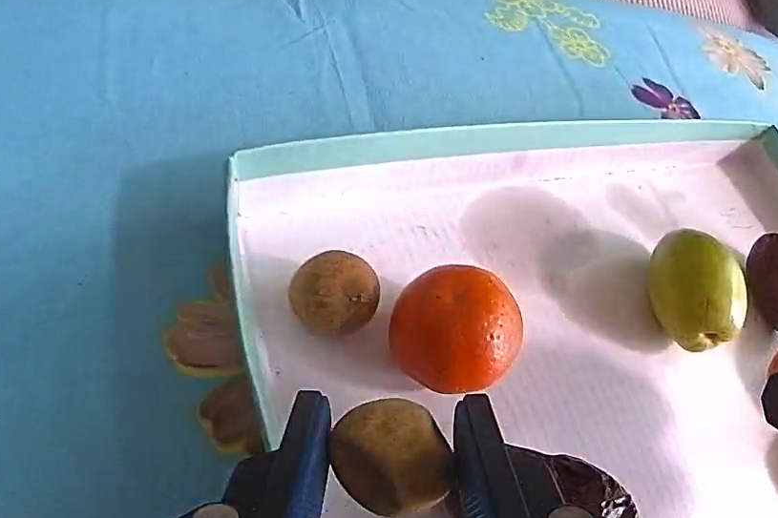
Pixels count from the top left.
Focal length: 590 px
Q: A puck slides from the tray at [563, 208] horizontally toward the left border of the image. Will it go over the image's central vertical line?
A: yes
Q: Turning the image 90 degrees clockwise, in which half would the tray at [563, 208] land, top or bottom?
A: bottom
